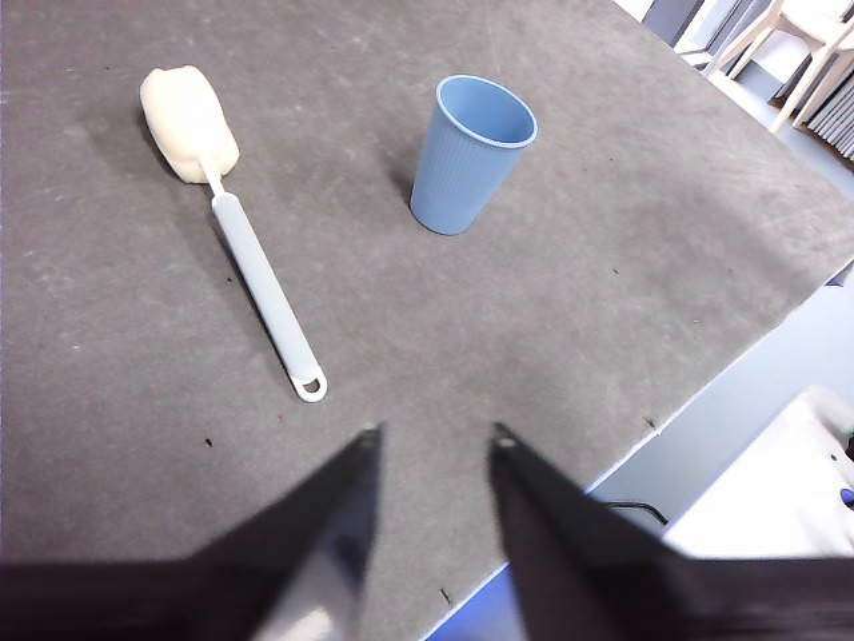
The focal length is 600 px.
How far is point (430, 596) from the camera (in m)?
0.336
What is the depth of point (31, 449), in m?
0.314
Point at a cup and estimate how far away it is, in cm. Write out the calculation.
Position in the image: (463, 166)
Opposite edges: (412, 211), (504, 87)
Size in pixels = √((504 - 412)² + (211 - 87)²) = 154 px
True size ≈ 12.4 cm
Distance = focal length · true size / size in pixels = 600 · 12.4 / 154 = 48.3 cm
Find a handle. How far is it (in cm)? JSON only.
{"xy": [307, 377], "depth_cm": 38.3}
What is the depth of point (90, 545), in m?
0.296
